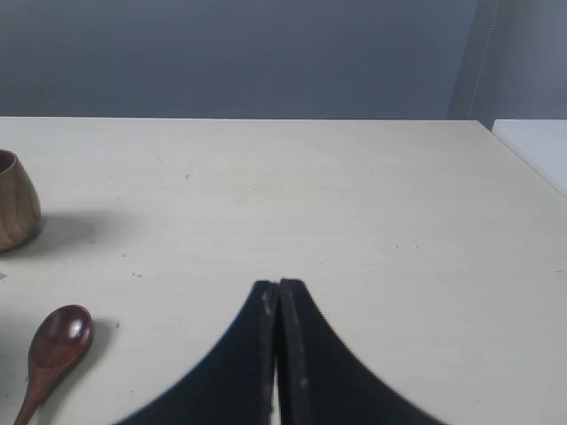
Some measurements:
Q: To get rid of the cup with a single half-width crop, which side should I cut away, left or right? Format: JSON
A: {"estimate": "left"}
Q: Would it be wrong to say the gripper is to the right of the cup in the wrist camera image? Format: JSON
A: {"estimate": "no"}
